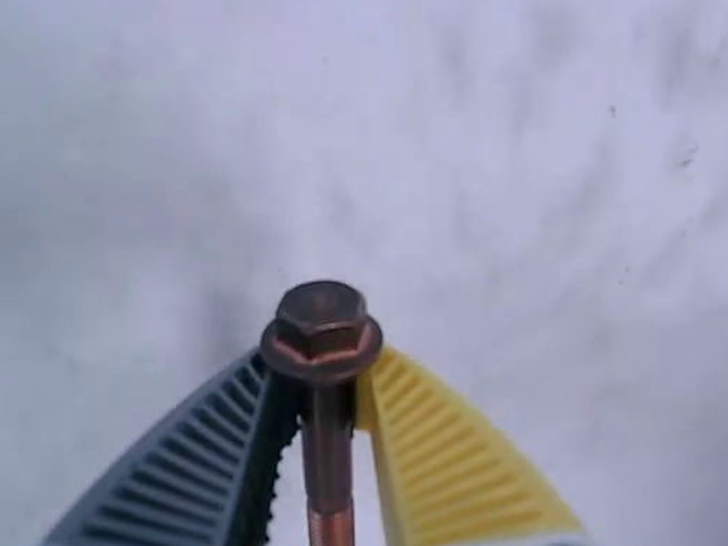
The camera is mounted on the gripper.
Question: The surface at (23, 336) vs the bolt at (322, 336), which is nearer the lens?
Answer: It's the bolt at (322, 336).

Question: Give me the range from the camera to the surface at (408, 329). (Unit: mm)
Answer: I'd estimate 160 mm.

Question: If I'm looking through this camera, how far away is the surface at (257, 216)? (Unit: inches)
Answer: 5.8 in or so.

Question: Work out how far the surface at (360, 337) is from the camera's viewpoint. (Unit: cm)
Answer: It's 11.2 cm away.

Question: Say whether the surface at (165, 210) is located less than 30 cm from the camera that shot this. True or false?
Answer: True

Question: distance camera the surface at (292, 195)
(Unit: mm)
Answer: Maybe 146 mm.

